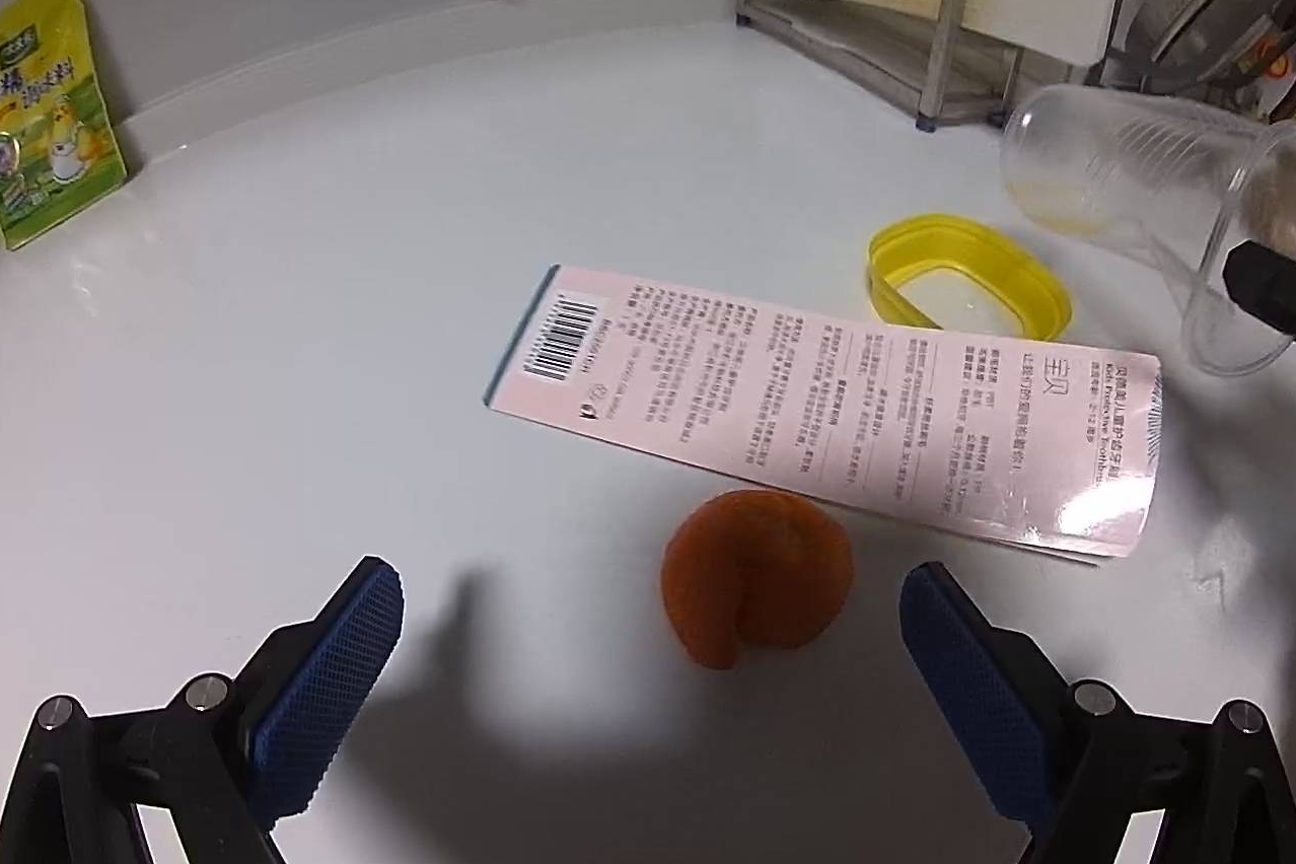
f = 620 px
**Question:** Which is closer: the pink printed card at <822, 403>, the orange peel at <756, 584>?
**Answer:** the orange peel

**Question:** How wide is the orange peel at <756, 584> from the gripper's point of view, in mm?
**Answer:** 43 millimetres

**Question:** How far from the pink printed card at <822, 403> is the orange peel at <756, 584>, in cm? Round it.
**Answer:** 6 centimetres

